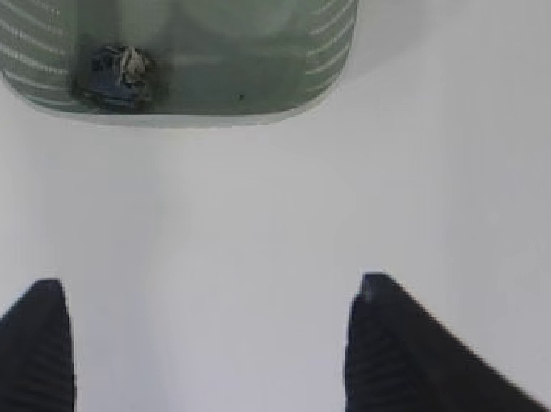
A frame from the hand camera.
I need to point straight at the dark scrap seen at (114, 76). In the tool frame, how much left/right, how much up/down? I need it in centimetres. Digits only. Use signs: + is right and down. [-3.9, 5.3]
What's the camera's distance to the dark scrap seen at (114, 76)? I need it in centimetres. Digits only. 37.4
